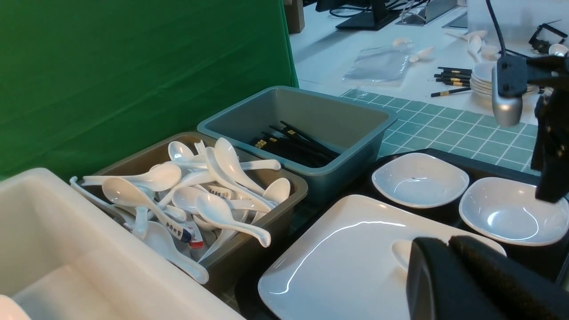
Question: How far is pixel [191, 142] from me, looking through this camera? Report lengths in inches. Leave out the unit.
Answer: 27.3

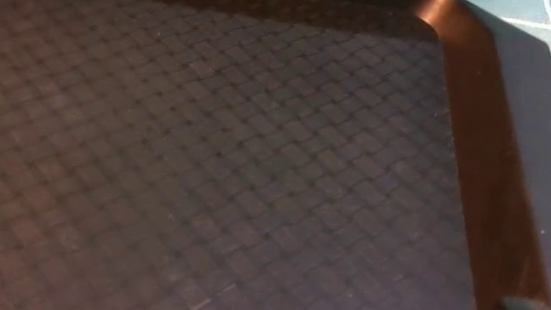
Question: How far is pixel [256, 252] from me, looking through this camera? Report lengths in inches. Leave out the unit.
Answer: 10.9

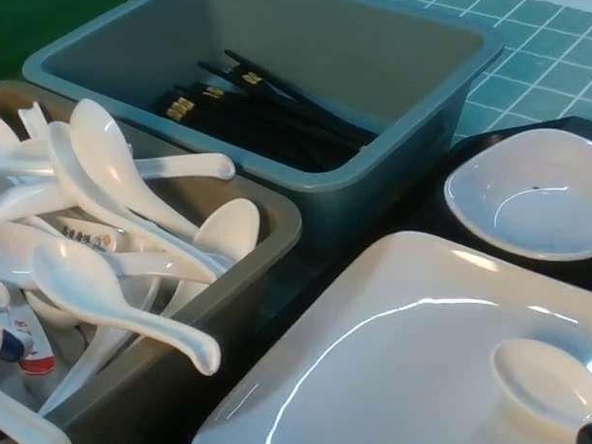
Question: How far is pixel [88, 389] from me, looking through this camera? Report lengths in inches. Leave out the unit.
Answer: 15.9

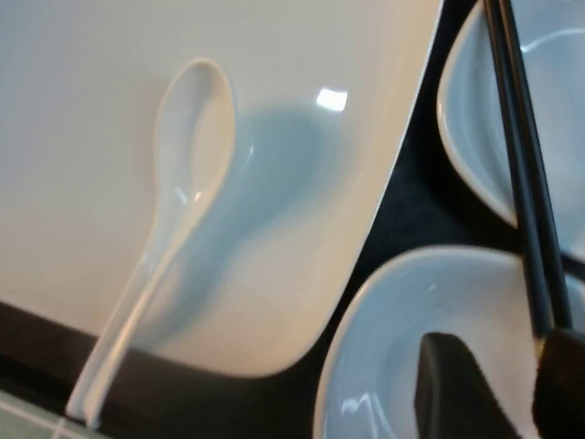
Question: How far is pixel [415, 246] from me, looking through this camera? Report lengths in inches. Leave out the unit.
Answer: 10.2

